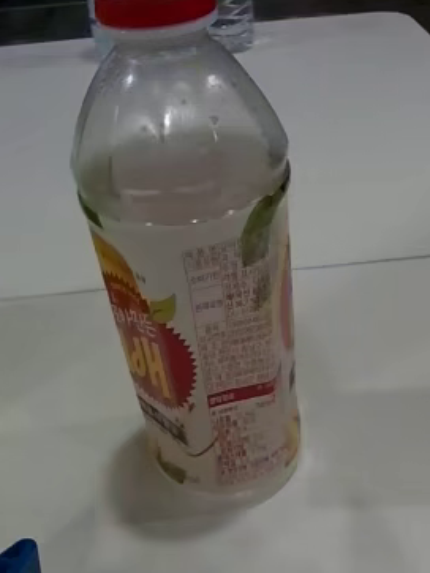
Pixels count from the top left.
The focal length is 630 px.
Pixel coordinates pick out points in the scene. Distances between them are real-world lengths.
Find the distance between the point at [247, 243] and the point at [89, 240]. 28.3cm
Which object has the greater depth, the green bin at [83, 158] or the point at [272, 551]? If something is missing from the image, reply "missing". missing
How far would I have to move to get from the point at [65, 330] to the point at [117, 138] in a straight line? 21.5cm
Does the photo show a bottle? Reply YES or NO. YES
